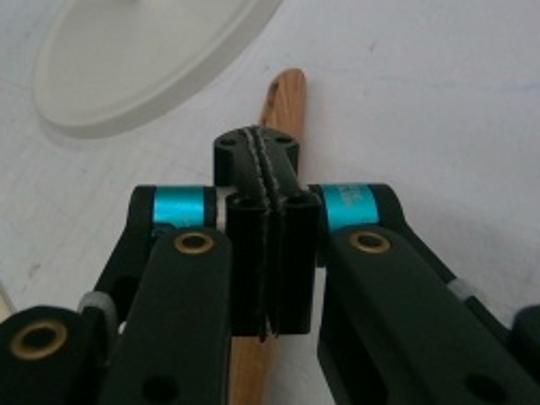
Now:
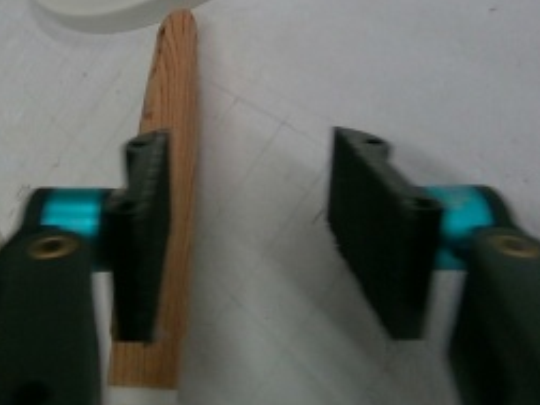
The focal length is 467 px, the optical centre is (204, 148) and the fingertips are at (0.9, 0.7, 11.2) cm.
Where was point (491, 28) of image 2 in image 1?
[365, 106]
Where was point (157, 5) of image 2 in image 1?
[140, 112]
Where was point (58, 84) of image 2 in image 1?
[63, 181]
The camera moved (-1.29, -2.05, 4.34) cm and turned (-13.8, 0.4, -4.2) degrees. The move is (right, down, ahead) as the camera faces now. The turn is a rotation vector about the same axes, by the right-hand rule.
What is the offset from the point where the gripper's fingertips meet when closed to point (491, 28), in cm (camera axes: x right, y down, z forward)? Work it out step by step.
Same point in image 1: (365, 106)
Lens distortion: small
Without the rotation = (365, 106) rotated by (13.8, -0.4, 4.2) degrees = (376, 1)
Parallax in x = 376 - 491 = -115 px
Pixels from centre = 376 - 204 = 172 px
Depth = (focal length × move right - pixels from centre × move ahead) / parallax = (467 × (-1.29) - 172 × 4.34) / (-115) = (-602.43 - 746.48) / (-115) = -1348.91 / (-115) = 11.7 cm
Right of the camera = (x - centre x) × depth / focal length = (491 - 204) × 11.7 / 467 = 7.2 cm
Down from the camera = (y - centre y) × depth / focal length = (28 - 148) × 11.7 / 467 = -3.0 cm
From the fingertips = (right, down, depth) - fingertips = (7.2, -3.0, 11.7) - (0.9, 0.7, 11.2) = (6.3, -3.7, 0.5) cm
Between the fingers? no
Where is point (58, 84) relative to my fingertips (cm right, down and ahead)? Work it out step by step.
Same point in image 1: (63, 181)
Lens distortion: small
Without the rotation = (63, 181) rotated by (13.8, -0.4, 4.2) degrees = (59, 57)
Parallax in y = 57 - 84 = -27 px
Pixels from centre = 57 - 148 = -91 px
Depth = (focal length × move down - pixels from centre × move ahead) / parallax = (467 × (-2.05) - (-91) × 4.34) / (-27) = (-957.35 - (-394.94)) / (-27) = -562.41 / (-27) = 20.8 cm
Right of the camera = (x - centre x) × depth / focal length = (58 - 204) × 20.8 / 467 = -6.5 cm
Down from the camera = (y - centre y) × depth / focal length = (84 - 148) × 20.8 / 467 = -2.9 cm
From the fingertips = (right, down, depth) - fingertips = (-6.5, -2.9, 20.8) - (0.9, 0.7, 11.2) = (-7.4, -3.6, 9.6) cm
Between the fingers? no
